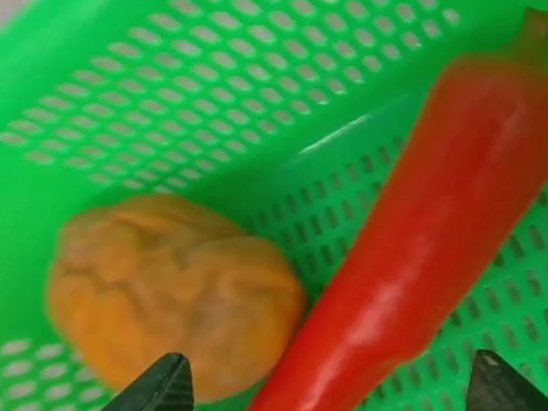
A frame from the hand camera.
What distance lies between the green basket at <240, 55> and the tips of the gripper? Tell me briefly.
About 107 millimeters straight-line.
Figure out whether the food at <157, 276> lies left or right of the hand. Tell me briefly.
Left, as far as I can tell.
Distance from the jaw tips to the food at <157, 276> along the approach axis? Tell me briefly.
The food at <157, 276> is 69 millimeters ahead.
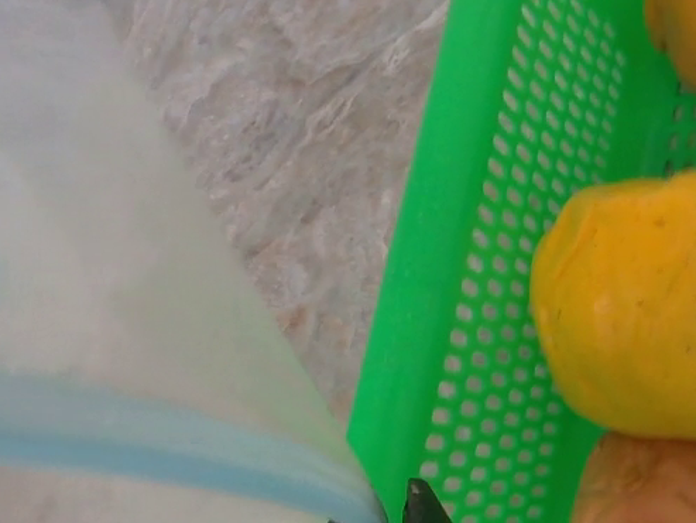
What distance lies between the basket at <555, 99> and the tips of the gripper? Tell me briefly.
About 148 millimeters straight-line.
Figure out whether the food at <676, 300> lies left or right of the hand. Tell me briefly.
Right, as far as I can tell.
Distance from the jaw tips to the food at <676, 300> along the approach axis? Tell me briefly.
The food at <676, 300> is 45 millimeters ahead.
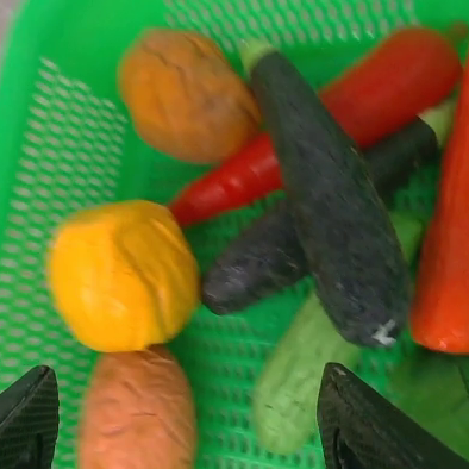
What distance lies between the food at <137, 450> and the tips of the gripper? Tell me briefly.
About 131 millimeters straight-line.
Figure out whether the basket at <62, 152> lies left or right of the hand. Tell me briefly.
Left, as far as I can tell.
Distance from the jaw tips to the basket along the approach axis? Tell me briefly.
The basket is 175 millimeters ahead.
